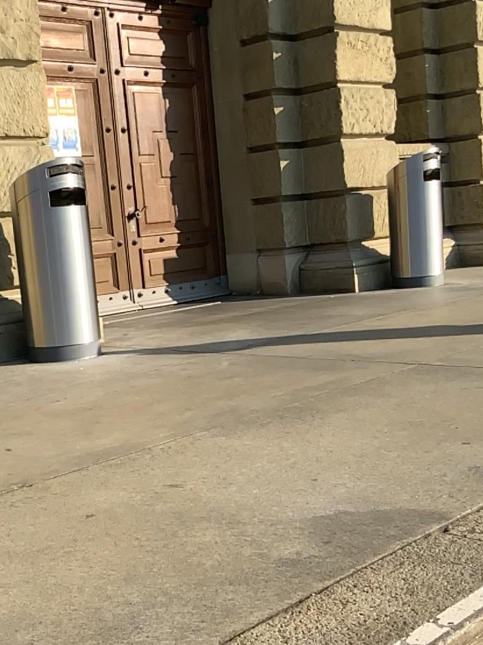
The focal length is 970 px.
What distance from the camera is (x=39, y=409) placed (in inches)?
168

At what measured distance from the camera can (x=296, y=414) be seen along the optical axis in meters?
4.02

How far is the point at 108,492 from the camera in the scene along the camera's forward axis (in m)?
3.07

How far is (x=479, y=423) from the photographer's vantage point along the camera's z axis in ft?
12.1

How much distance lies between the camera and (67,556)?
253cm

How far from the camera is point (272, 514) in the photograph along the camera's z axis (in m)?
2.77

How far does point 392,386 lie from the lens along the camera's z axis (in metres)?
4.50

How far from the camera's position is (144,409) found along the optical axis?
419 centimetres

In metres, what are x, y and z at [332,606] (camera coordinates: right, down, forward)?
(0.20, 0.62, 2.11)

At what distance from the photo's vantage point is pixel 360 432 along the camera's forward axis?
3.67m
